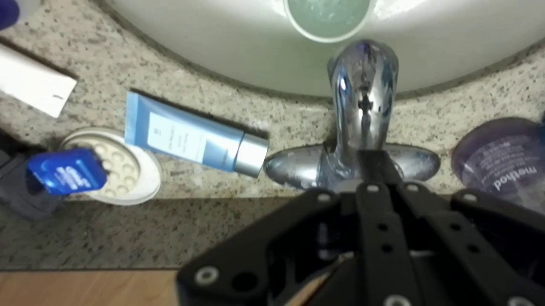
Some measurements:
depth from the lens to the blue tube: 28.6 centimetres
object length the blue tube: 11.9 centimetres
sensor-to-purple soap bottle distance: 26.8 centimetres
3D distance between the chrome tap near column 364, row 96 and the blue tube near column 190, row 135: 15.6 centimetres
